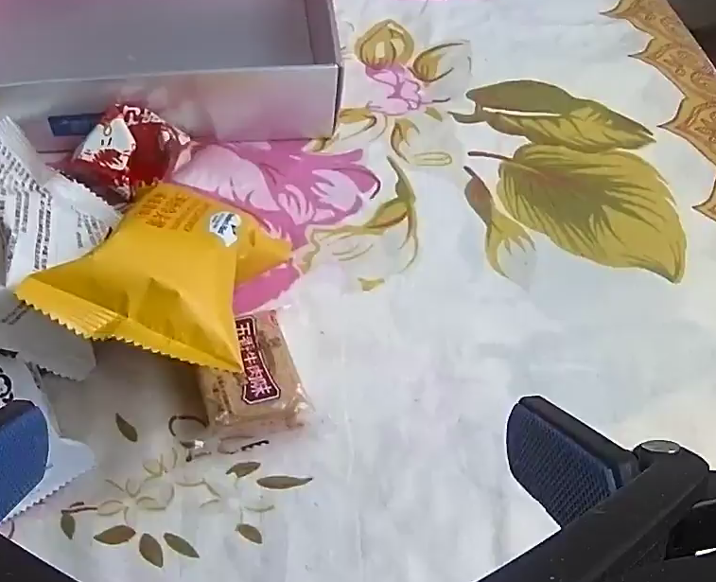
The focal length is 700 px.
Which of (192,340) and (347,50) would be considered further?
(347,50)

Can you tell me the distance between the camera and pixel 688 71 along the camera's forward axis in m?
0.42

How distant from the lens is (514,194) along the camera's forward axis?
341 millimetres

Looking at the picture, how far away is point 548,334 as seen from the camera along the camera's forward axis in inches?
11.70

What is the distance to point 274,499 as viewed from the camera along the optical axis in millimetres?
244

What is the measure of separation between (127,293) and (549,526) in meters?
0.17

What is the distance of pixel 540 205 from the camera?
339 millimetres

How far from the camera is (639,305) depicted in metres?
0.31

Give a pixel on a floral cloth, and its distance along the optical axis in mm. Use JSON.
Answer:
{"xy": [562, 301], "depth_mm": 307}

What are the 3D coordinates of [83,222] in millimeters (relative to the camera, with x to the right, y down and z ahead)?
(-105, -25, 255)

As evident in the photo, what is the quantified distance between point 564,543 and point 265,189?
0.897 feet

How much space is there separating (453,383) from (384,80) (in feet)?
0.60

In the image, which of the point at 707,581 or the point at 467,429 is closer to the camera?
the point at 707,581

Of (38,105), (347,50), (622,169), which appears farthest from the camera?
(347,50)

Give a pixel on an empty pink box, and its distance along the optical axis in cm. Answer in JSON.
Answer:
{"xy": [183, 97], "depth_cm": 31.0}

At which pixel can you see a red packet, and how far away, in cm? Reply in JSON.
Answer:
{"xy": [136, 149], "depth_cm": 29.7}

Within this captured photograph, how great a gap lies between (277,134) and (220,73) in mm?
48

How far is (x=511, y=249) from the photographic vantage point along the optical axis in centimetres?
32.1

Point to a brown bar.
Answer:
(254, 386)

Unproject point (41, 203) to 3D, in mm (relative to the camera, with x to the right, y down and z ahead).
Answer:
(-114, -31, 236)

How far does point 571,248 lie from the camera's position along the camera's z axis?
0.33 m
